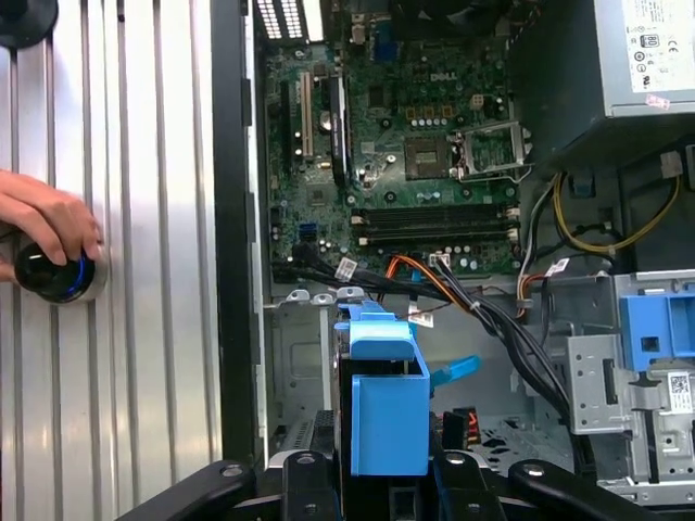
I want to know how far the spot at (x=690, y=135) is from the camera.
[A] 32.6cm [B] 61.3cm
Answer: [A]
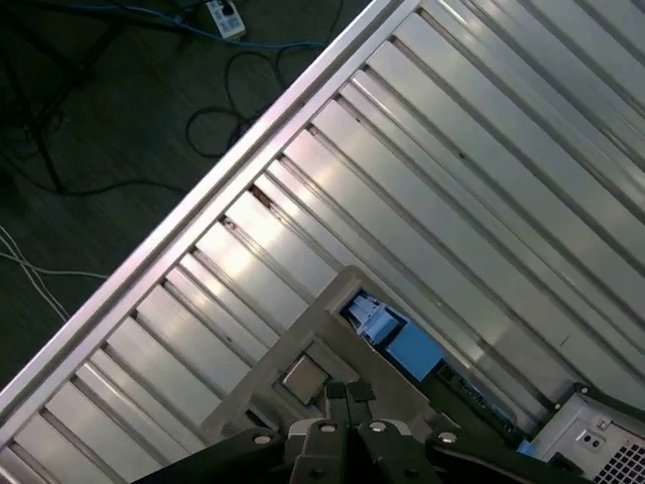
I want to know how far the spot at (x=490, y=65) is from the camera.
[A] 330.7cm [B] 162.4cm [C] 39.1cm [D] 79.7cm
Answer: [C]
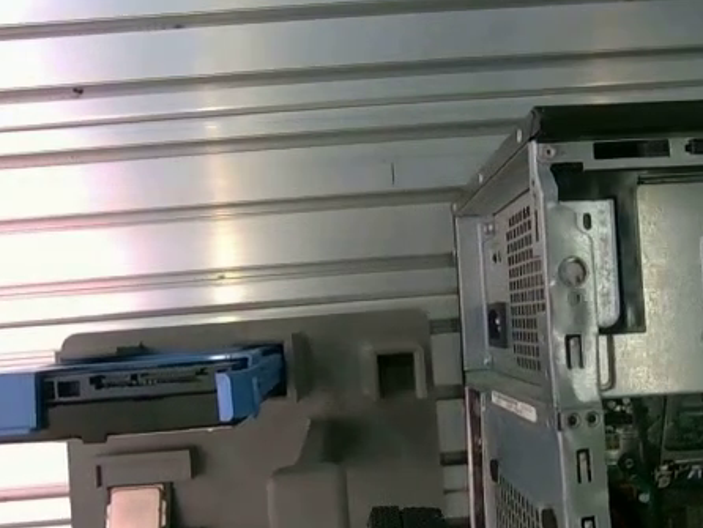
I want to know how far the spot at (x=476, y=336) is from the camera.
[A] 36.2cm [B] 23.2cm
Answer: [A]
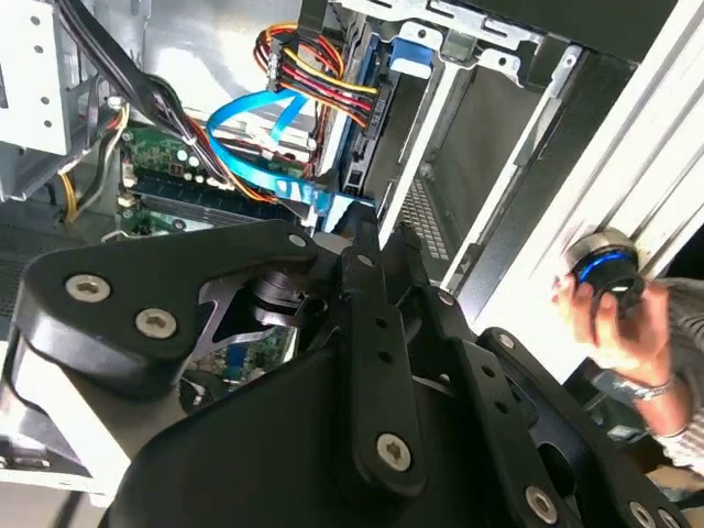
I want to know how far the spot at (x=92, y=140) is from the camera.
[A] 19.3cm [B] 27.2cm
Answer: [B]
